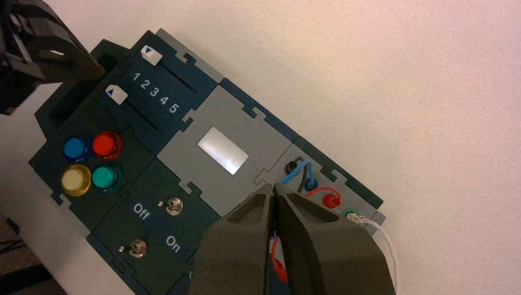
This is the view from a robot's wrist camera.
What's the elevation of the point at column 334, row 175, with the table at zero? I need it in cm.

8.7 cm.

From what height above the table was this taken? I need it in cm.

34.0 cm.

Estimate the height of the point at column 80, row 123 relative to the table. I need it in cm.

8.7 cm.

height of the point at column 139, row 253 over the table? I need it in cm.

8.9 cm.

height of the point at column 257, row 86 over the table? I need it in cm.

0.0 cm.

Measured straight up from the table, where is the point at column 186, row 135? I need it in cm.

8.7 cm.

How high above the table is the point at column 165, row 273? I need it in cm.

8.7 cm.

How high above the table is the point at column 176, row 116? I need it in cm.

8.7 cm.

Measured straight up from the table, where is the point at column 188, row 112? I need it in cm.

8.7 cm.

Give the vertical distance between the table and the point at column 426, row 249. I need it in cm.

0.0 cm.

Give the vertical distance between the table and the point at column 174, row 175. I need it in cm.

8.7 cm.

